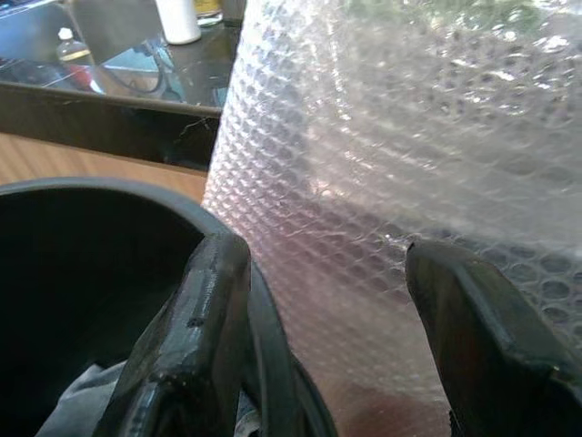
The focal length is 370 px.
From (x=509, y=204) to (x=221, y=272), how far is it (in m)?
0.094

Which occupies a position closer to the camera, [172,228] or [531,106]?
[531,106]

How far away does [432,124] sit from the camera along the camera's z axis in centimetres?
12.0

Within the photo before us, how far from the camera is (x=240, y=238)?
9.7 centimetres

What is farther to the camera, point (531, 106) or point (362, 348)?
point (362, 348)

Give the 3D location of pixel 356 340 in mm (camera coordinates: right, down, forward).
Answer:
(32, 62, 186)

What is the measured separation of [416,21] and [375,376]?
0.162 m

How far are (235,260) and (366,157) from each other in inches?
3.10

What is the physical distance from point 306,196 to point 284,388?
87mm

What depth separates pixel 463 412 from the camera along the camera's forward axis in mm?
74

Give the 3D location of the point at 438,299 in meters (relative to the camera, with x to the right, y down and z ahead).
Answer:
(0.032, 0.018, 0.083)

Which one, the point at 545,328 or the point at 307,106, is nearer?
the point at 545,328

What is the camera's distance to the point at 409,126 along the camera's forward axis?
0.124 metres

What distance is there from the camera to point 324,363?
206mm

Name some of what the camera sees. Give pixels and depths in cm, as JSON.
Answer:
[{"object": "black laundry basket", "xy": [110, 195], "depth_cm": 17.7}]

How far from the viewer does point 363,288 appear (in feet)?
0.548

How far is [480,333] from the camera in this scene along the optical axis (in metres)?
0.064

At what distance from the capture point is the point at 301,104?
15.2cm
